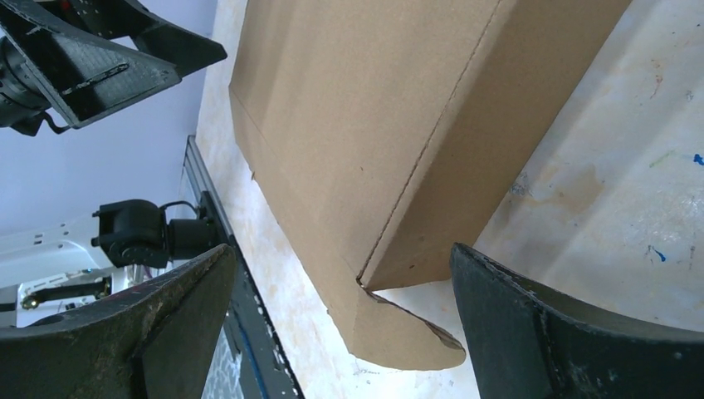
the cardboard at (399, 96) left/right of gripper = Right.
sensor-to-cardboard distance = 14.5 centimeters.
